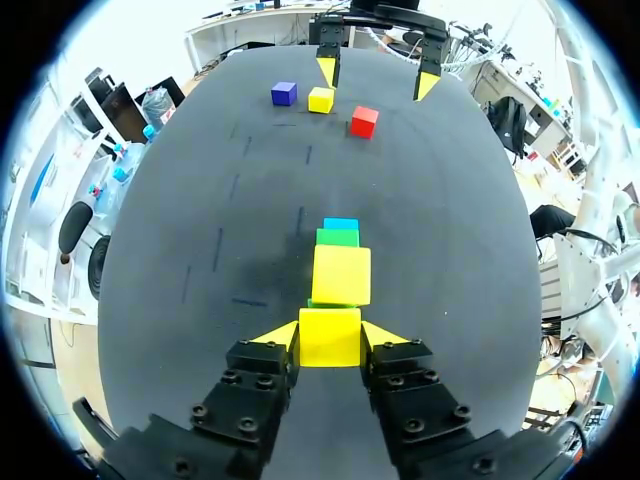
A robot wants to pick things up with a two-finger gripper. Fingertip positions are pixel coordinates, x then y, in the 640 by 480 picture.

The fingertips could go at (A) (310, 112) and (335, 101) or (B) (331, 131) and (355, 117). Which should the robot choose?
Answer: A

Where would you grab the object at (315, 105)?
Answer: [[304, 102], [339, 108]]

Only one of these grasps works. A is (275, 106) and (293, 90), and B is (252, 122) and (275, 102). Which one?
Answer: A

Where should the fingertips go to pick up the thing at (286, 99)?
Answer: [[270, 97], [300, 99]]

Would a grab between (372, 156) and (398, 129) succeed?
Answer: No

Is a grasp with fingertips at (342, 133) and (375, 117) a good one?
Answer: Yes

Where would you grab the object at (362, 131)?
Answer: [[344, 121], [380, 132]]

